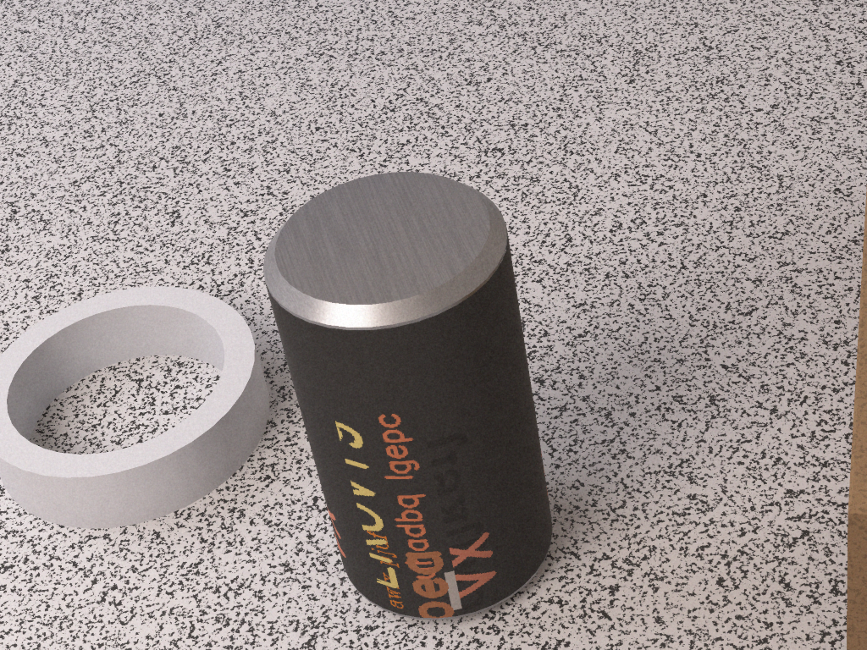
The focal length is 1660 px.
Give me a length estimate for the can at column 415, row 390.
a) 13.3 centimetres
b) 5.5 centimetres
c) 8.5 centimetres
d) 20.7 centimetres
a
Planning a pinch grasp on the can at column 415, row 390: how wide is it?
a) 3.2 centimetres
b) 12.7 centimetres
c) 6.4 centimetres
c
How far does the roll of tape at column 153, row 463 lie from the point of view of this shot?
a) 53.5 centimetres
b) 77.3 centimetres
a
